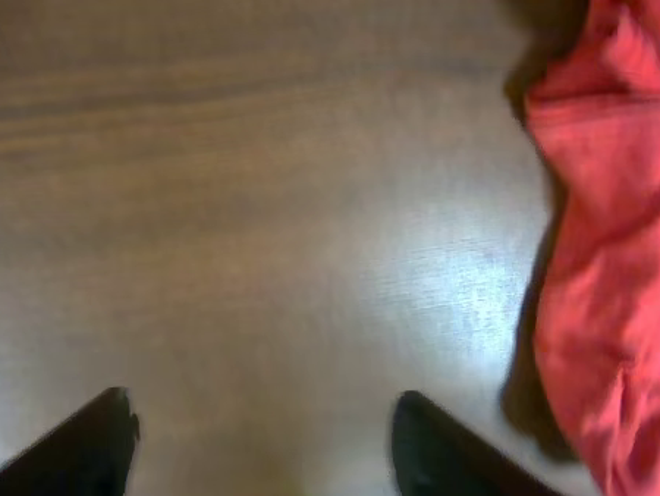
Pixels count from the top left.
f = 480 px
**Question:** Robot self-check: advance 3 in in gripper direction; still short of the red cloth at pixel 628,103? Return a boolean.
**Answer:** True

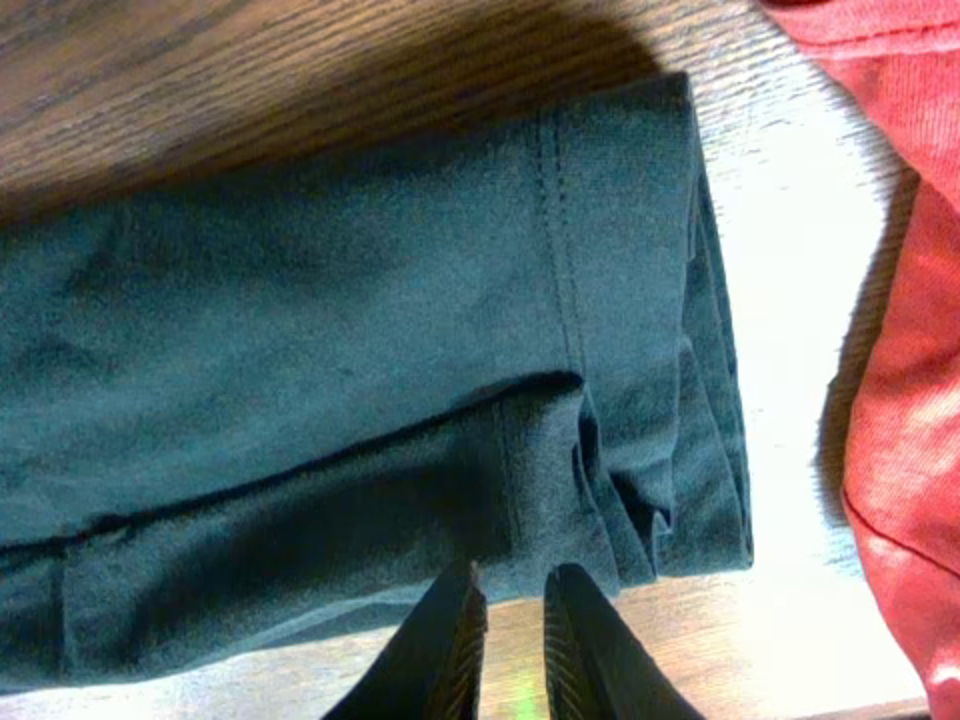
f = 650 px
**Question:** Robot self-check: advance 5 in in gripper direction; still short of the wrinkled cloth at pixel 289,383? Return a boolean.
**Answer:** False

